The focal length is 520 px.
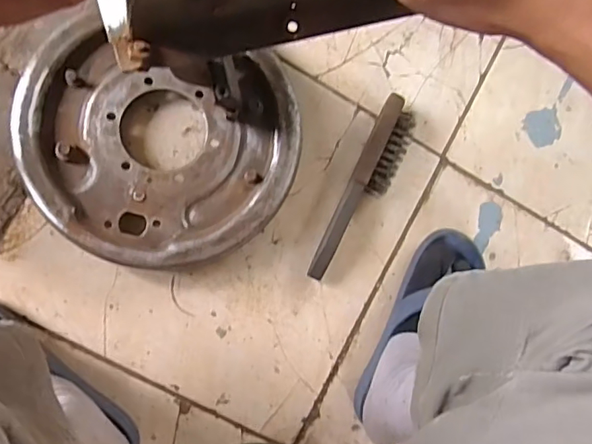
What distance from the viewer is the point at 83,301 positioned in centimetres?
58.6

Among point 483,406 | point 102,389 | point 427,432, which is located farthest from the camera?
point 102,389

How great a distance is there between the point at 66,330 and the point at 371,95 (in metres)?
0.451

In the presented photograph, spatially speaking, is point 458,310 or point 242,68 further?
point 242,68

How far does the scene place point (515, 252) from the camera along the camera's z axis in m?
0.674

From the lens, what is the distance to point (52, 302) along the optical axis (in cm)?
58.2

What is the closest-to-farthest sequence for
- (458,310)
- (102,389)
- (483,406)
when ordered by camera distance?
(483,406), (458,310), (102,389)

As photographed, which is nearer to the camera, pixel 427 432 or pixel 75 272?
pixel 427 432

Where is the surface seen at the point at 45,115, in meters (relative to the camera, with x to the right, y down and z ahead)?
(-0.266, -0.113, 0.560)

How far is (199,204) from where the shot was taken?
1.908 feet

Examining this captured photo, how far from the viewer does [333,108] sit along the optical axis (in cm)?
63.7

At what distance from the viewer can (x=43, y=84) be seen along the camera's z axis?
559 mm

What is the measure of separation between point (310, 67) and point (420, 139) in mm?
164

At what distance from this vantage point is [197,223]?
58.0 centimetres

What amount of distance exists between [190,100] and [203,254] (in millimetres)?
177

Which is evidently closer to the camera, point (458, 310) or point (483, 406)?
point (483, 406)

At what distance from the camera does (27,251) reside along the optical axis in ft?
1.901

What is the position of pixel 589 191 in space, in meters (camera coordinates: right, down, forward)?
(0.387, -0.040, 0.682)

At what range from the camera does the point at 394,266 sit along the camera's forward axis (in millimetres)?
645

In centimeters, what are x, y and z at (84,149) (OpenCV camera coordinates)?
(-22.9, -7.9, 57.1)

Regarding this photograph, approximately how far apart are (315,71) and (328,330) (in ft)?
1.032

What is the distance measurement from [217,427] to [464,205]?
40.5 centimetres

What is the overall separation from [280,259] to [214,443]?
226 mm
